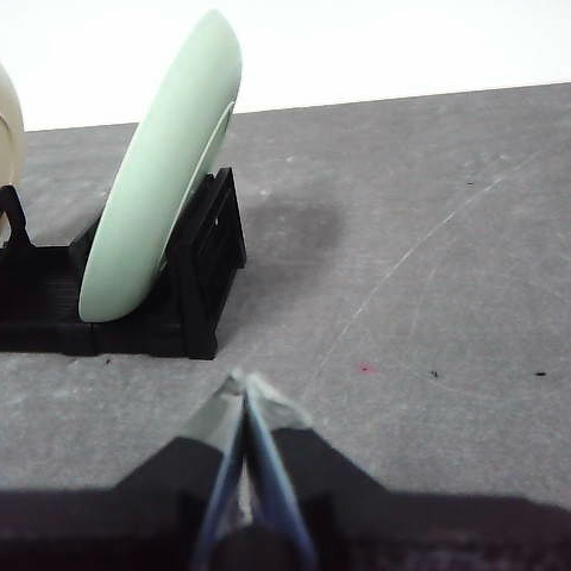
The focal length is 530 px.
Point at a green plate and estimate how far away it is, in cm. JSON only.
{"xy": [159, 179], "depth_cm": 24.2}
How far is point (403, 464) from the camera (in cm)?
24.7
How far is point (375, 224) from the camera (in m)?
0.43
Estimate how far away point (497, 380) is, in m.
0.28
